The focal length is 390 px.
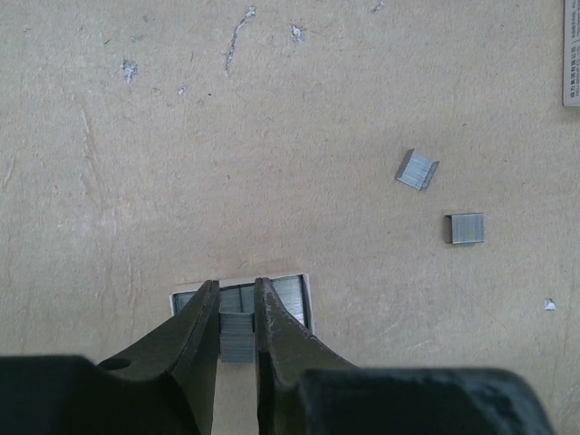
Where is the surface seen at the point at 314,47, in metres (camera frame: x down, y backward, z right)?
(-0.071, -0.165, 0.010)

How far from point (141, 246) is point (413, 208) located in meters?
0.117

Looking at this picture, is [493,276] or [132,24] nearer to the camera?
[132,24]

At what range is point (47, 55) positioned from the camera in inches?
5.90

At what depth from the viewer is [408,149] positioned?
172mm

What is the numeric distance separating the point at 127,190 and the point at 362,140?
0.101m

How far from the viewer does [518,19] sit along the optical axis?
0.176m

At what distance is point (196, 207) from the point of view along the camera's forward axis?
0.161 metres

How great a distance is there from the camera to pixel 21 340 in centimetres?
15.3

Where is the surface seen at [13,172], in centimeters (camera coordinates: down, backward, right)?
(-1.8, -15.0, -11.3)

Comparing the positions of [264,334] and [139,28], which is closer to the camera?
[264,334]

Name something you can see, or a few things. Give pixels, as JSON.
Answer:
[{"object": "small white tray", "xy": [292, 297]}]

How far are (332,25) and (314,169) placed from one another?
6.0 centimetres

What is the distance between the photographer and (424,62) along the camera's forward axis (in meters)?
0.172

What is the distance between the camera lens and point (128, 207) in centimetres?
15.7

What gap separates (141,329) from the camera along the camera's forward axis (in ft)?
0.524

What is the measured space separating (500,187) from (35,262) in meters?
0.202
